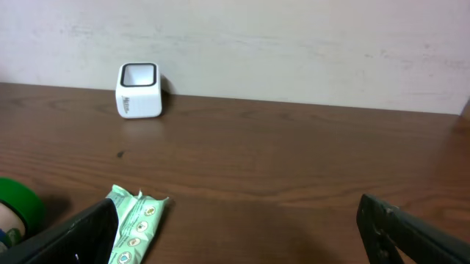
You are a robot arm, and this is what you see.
1. How far the fingers are from the jar, in centimetres? Digits only.
26.0
2. For alignment with the green packet, would you move the gripper left or right?
left
3. Tool tip moves 30 cm along its heading. Still short of the green packet afterwards?
no
